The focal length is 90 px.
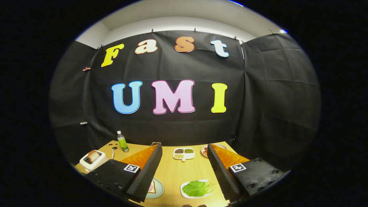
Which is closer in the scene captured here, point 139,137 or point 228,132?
point 139,137

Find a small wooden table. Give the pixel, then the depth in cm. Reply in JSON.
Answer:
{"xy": [175, 175], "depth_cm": 39.6}

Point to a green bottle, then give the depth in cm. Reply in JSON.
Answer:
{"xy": [123, 142], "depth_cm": 57.4}

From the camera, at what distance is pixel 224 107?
0.869m

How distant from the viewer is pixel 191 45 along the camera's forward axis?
0.764m

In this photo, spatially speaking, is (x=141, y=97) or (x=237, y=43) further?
(x=237, y=43)

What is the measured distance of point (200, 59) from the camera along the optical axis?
794 mm

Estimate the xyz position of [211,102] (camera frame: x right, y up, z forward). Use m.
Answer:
(0.223, 0.055, 0.844)

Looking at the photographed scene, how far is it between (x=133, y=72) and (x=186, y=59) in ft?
1.680

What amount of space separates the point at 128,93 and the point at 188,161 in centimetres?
80.9

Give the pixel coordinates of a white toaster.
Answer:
[92, 162]

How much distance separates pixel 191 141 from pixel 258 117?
722mm

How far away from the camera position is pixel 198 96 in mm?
823

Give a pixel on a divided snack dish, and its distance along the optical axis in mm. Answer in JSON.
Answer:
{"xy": [184, 154], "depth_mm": 617}

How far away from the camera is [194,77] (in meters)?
0.804

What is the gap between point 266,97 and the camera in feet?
2.173

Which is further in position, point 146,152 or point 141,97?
point 141,97

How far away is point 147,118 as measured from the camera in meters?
0.783

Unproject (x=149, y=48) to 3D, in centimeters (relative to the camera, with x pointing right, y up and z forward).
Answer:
(-37.8, 68.3, 71.7)

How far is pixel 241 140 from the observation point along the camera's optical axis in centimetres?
86.0

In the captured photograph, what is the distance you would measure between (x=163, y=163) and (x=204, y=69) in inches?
37.22
